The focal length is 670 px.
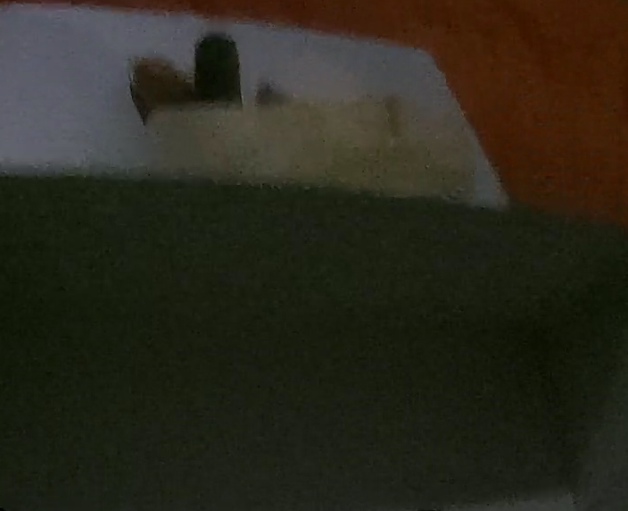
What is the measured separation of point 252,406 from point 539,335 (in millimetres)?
177

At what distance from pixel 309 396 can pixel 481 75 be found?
15.63 inches

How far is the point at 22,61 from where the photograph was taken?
1.253ft

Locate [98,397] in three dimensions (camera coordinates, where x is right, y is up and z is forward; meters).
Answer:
(-0.095, -0.062, 0.280)

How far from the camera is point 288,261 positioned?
28.3 cm

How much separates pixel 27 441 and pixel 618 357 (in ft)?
0.945

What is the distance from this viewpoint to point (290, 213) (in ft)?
0.838

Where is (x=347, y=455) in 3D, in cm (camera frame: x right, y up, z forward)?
(1.7, -9.3, 30.3)

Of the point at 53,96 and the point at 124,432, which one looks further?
the point at 53,96

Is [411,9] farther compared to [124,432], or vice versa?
[411,9]

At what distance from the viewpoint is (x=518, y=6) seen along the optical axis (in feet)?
2.385

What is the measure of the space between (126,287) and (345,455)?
5.03 inches

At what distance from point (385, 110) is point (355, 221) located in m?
0.072

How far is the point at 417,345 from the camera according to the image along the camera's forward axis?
0.353 meters

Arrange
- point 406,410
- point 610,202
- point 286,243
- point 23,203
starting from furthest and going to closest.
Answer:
point 610,202 → point 406,410 → point 286,243 → point 23,203

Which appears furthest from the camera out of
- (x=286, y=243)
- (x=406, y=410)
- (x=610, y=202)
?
(x=610, y=202)

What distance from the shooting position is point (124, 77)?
1.305 ft

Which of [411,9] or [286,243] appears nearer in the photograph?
[286,243]

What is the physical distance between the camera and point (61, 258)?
0.824 ft

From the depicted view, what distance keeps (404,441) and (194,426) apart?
0.104m

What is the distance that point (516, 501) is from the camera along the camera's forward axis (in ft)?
1.041

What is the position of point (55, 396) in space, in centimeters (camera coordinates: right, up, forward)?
(-11.3, -6.1, 27.3)

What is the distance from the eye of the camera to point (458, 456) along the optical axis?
1.056 feet
